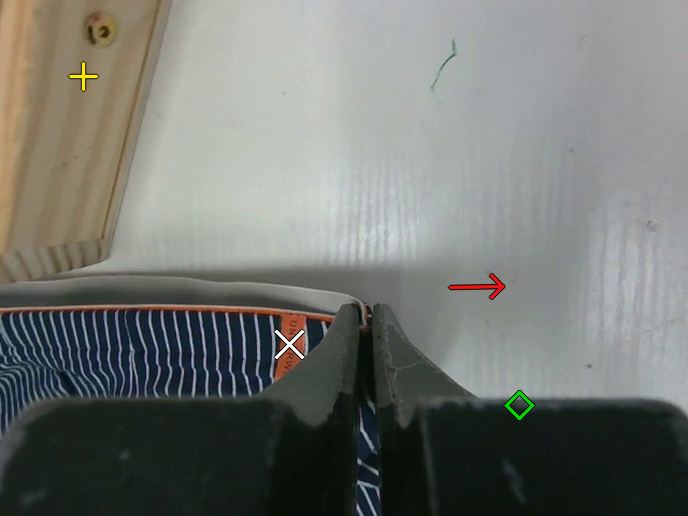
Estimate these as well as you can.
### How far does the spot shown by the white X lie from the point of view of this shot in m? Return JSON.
{"answer_m": 0.187}

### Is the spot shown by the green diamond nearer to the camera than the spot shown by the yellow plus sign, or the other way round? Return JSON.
{"answer": "spot shown by the green diamond"}

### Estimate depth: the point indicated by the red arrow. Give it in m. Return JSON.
{"answer_m": 0.160}

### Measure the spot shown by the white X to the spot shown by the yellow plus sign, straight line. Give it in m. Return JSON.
{"answer_m": 0.127}

